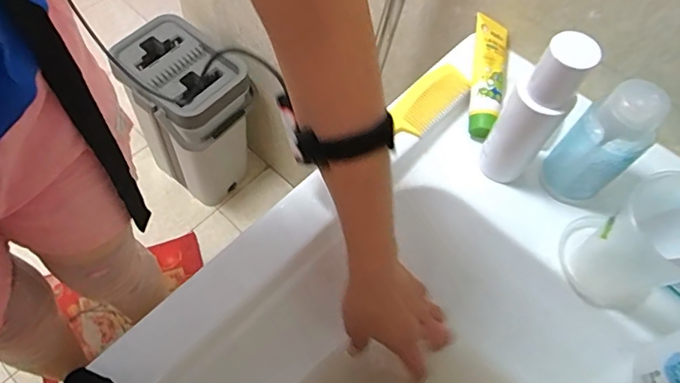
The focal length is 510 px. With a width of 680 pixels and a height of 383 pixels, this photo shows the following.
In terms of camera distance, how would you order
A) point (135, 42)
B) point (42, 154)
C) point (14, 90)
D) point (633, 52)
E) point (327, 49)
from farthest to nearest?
1. point (135, 42)
2. point (633, 52)
3. point (42, 154)
4. point (14, 90)
5. point (327, 49)

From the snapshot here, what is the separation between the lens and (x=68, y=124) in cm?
46.4

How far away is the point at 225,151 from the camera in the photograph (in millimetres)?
1226

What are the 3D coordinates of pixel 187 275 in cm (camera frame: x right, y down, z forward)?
(-37.0, 19.9, 121.0)

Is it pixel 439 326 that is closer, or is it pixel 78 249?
pixel 439 326

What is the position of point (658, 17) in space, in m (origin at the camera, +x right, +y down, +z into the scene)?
(0.302, -0.167, 0.490)

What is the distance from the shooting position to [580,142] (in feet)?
1.619

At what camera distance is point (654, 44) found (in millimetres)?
513

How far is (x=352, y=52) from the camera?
336 mm

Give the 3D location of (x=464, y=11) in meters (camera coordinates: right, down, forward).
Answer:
(0.154, -0.227, 0.632)

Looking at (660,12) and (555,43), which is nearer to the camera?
(555,43)

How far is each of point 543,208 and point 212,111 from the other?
708mm

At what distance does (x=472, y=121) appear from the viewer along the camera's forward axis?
1.873 feet

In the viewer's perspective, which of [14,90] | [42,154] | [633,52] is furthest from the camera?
[633,52]

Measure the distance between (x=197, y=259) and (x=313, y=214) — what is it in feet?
2.735

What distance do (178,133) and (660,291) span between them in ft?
2.728

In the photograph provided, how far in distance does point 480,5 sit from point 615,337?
0.392m

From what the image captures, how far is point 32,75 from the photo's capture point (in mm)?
395

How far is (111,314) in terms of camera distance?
3.765 feet

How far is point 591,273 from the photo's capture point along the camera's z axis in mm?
522

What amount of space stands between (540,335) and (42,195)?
53.9 cm

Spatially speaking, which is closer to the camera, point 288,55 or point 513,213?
point 288,55

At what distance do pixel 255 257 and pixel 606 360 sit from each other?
36.2 centimetres
